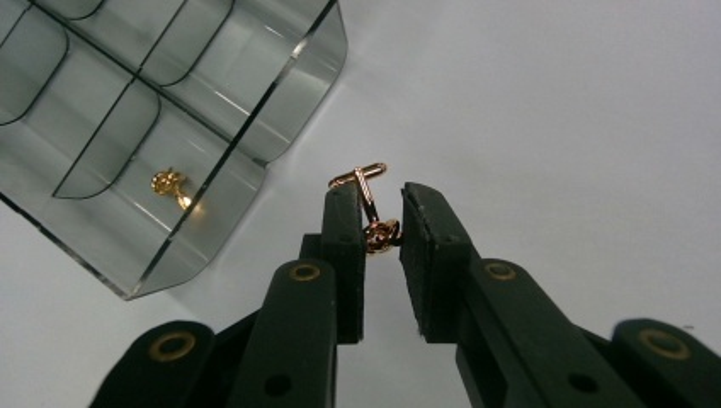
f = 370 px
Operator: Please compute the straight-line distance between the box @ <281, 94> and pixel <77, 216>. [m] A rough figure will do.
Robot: Roughly 0.12 m
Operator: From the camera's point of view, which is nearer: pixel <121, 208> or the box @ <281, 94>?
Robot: The box @ <281, 94>
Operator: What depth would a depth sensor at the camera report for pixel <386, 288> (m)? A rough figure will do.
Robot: Roughly 0.16 m
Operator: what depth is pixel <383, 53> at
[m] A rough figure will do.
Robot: Roughly 0.16 m
